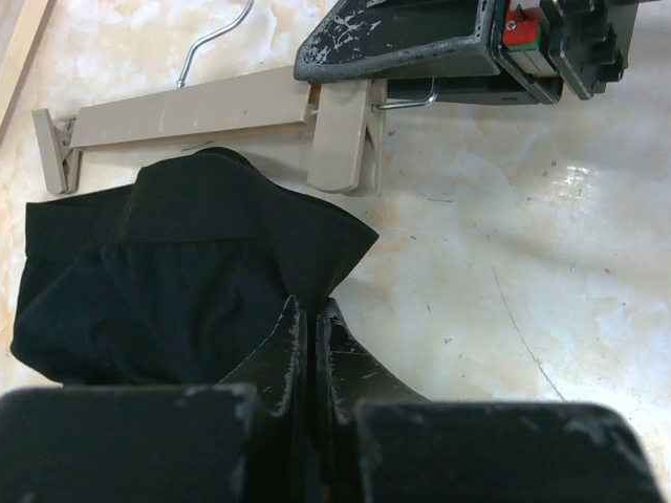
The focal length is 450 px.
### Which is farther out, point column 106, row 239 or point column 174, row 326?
point column 106, row 239

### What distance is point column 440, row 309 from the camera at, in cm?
~21.3 cm

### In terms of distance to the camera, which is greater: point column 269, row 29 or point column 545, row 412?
point column 269, row 29

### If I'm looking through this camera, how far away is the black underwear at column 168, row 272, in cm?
~24.0 cm

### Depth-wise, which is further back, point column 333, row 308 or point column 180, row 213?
point column 180, row 213

